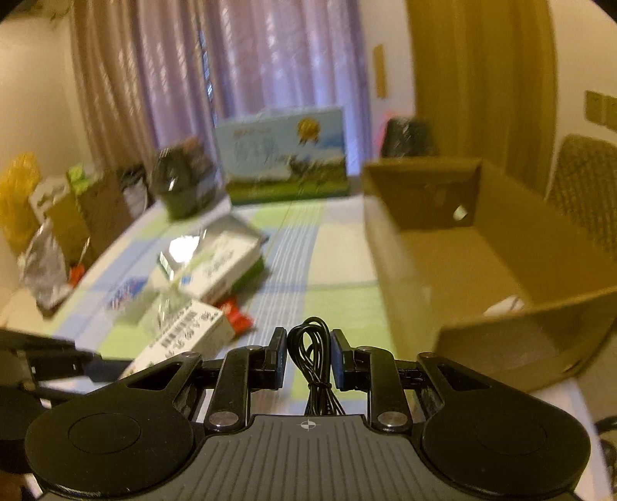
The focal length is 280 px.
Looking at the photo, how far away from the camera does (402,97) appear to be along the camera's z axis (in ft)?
2.362

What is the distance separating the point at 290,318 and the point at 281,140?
376mm

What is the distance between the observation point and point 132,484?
1.22 inches

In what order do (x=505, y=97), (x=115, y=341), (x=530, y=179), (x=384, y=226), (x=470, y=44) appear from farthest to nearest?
1. (x=530, y=179)
2. (x=505, y=97)
3. (x=470, y=44)
4. (x=115, y=341)
5. (x=384, y=226)

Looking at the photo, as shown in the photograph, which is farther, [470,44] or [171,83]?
[171,83]

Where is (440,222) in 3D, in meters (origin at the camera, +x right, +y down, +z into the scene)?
(0.232, -0.078, 0.460)

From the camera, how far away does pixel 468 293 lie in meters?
0.343

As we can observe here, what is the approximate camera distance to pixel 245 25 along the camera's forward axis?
1.092 meters

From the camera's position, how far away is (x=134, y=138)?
4.724 ft

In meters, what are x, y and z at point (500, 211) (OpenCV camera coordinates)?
(0.296, -0.085, 0.366)

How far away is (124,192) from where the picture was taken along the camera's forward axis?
4.325 feet

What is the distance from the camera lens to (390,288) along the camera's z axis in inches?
11.31

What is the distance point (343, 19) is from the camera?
1029mm

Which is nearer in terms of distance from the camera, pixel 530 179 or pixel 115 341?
pixel 115 341

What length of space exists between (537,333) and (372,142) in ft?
4.636

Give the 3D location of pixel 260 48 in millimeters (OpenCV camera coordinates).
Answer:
(-241, -1132, 1175)

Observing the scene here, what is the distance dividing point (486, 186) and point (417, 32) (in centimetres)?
46.7

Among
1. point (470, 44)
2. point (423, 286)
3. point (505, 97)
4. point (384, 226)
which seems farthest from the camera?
point (505, 97)

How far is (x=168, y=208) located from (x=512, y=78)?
986 mm

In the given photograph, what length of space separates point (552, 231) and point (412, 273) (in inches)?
8.91

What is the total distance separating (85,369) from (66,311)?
412 millimetres

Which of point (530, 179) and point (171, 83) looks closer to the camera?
point (530, 179)

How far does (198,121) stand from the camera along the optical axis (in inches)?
54.19
